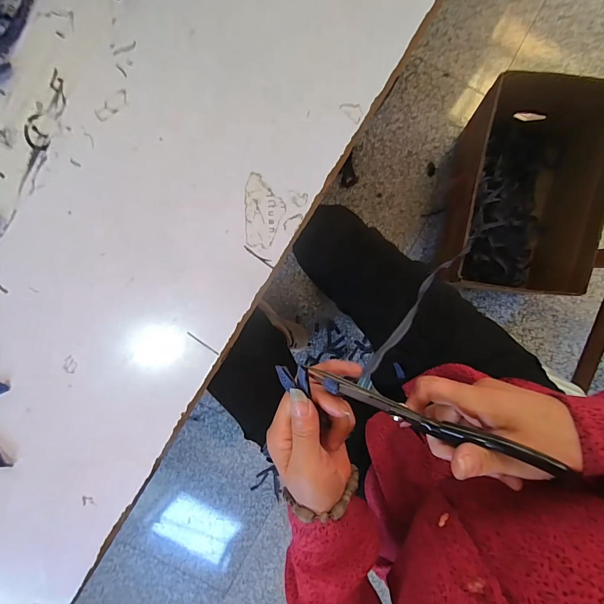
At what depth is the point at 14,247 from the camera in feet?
1.096

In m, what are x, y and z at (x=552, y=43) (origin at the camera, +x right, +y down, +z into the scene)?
(0.688, -0.694, 0.949)

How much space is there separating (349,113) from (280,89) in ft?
0.190

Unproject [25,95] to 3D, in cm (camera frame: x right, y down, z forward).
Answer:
(-22.0, -16.4, 32.5)

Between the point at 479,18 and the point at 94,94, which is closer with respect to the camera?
the point at 94,94

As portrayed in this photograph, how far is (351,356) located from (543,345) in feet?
1.925

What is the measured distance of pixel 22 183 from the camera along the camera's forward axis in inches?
12.91

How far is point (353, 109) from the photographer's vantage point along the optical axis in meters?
0.284

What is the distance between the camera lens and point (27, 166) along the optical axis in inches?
12.87

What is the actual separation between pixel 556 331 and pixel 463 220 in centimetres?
53.9

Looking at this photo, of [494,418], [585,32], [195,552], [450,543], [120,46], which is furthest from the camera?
[195,552]

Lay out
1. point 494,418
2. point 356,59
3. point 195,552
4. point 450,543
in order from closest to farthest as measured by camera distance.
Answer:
point 494,418
point 450,543
point 356,59
point 195,552

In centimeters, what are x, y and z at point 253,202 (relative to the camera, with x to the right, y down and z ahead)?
(-3.6, -7.9, 29.9)

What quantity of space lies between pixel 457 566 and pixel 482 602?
0.033 metres

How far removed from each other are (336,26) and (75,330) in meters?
0.331

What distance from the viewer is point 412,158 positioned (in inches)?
40.34

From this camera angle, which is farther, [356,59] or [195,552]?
[195,552]

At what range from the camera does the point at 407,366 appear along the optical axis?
0.486m

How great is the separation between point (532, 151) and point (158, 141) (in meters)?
0.986

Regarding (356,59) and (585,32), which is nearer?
(356,59)

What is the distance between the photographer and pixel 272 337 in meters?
0.753

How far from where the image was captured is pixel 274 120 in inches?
11.62

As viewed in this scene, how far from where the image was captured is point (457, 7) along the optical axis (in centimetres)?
99.9
